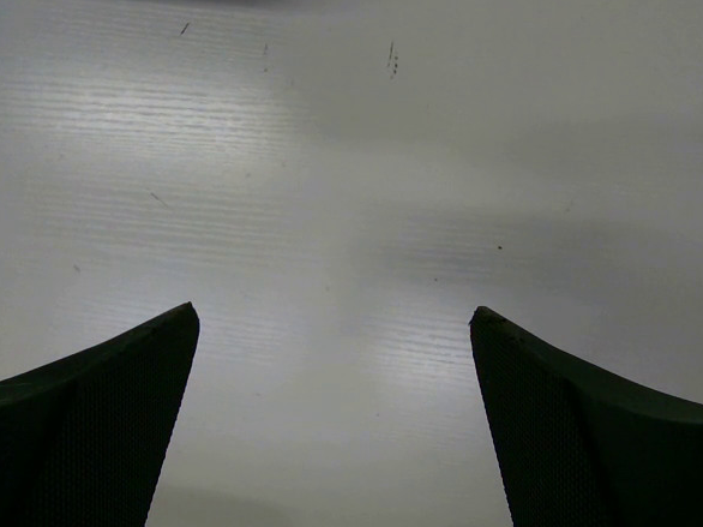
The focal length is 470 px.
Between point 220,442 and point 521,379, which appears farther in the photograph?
point 220,442

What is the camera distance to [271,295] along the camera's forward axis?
0.296 m

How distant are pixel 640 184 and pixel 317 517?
306mm

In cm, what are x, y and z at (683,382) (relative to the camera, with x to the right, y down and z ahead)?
(21.3, 7.6, 30.0)

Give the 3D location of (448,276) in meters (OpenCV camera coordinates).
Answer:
(0.059, 0.008, 0.289)

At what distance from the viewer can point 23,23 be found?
0.855ft

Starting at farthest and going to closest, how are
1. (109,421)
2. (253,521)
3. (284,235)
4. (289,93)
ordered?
(253,521) > (284,235) > (289,93) > (109,421)

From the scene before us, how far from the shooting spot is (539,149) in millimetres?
267

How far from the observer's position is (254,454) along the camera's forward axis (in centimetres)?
32.6

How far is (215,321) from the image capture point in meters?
0.302

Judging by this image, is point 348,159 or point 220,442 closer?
point 348,159

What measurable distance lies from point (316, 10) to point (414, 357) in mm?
213

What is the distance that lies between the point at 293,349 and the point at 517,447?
21.2 centimetres

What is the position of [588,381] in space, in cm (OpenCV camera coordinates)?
(4.4, 2.2, 8.7)

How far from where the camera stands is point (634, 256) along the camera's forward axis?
0.281m

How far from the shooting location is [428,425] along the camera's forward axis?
31.6cm

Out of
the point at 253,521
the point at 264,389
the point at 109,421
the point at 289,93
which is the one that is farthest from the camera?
the point at 253,521

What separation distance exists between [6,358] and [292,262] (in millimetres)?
207

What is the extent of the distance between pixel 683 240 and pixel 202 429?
1.078 ft

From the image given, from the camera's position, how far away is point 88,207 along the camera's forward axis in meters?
0.286

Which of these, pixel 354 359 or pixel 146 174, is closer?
pixel 146 174

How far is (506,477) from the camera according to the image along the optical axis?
115 mm

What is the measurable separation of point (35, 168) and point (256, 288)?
0.497 ft
